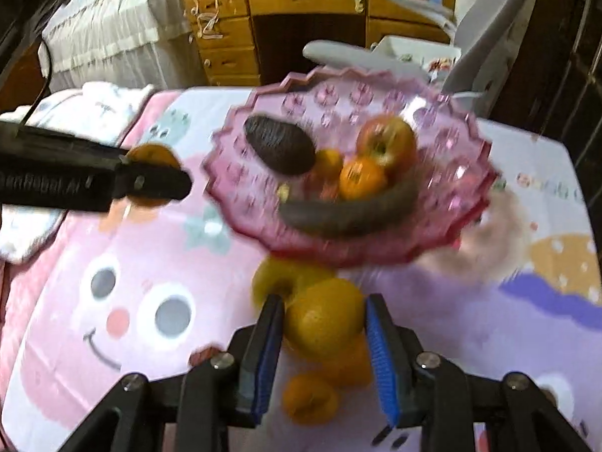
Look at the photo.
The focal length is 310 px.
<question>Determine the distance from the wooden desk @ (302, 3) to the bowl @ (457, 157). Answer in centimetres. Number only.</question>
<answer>106.1</answer>
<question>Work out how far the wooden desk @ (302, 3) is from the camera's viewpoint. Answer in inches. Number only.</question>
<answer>37.9</answer>
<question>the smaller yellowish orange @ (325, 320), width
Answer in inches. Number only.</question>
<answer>1.3</answer>
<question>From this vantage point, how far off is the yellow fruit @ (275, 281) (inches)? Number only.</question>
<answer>8.2</answer>
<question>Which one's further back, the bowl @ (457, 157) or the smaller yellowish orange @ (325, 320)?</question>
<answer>bowl</answer>
